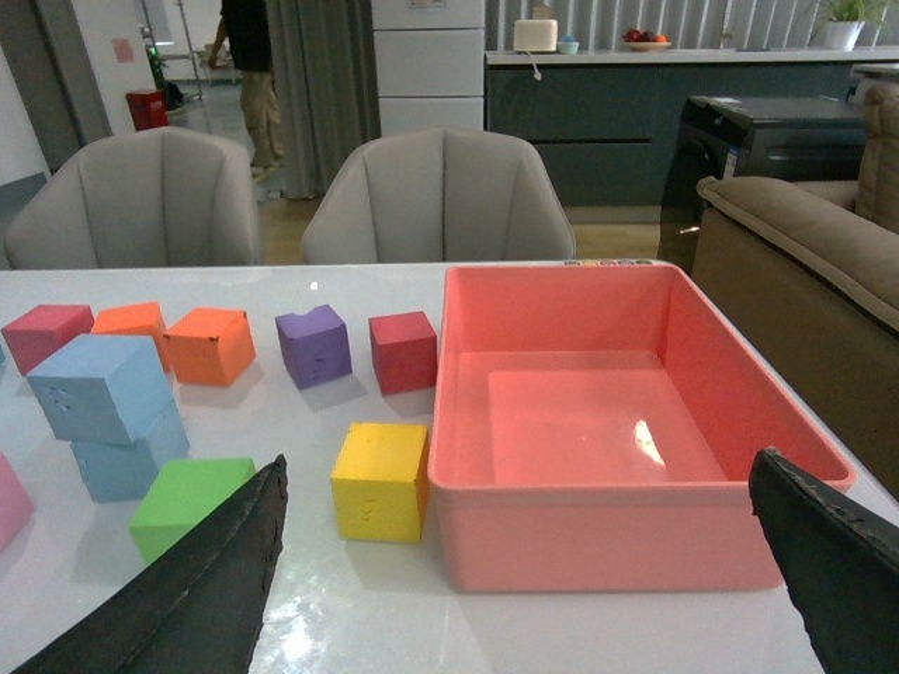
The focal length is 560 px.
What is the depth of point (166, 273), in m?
0.870
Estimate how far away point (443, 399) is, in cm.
41.5
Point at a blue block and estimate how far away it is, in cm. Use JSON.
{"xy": [101, 389], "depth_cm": 38.8}
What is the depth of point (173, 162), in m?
1.024
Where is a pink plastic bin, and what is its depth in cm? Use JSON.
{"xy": [607, 410], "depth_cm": 54.1}
